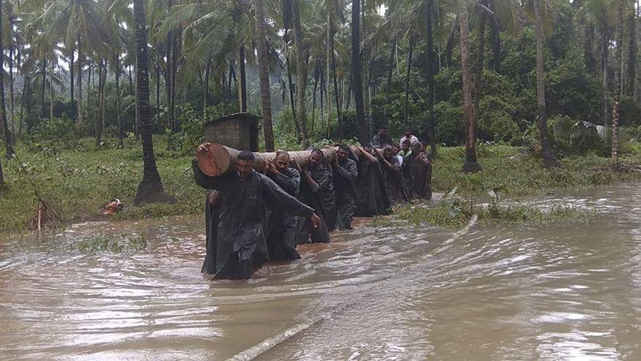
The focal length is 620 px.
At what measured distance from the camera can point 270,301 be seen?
17.6ft

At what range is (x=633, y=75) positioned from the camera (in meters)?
36.8

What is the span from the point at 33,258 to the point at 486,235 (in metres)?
6.00

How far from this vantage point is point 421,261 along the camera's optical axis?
711cm

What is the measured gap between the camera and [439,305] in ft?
16.6

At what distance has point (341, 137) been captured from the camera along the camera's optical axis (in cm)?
2986

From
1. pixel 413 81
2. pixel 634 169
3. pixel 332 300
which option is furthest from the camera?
pixel 413 81

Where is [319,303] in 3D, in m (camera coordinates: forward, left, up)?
(5.30, 0.01, -1.05)

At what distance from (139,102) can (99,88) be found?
2374 cm

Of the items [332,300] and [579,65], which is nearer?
[332,300]

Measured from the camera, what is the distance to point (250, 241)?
6.39 meters

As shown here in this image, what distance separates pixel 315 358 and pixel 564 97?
103 feet

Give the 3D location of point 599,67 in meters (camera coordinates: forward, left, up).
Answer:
(40.62, -18.35, 7.39)

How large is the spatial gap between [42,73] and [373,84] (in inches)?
899

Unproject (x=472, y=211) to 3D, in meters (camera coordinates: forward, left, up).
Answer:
(10.49, -2.57, -0.53)

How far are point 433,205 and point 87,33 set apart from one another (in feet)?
65.7

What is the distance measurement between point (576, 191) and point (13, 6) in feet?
100

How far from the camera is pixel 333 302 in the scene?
17.4 ft

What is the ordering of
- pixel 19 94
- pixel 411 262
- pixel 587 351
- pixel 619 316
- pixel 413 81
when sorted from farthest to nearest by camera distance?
pixel 19 94 → pixel 413 81 → pixel 411 262 → pixel 619 316 → pixel 587 351

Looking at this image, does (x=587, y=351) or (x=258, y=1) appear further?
(x=258, y=1)

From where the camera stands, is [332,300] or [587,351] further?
[332,300]

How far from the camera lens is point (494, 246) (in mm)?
7801

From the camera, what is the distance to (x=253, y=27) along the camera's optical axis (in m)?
22.0
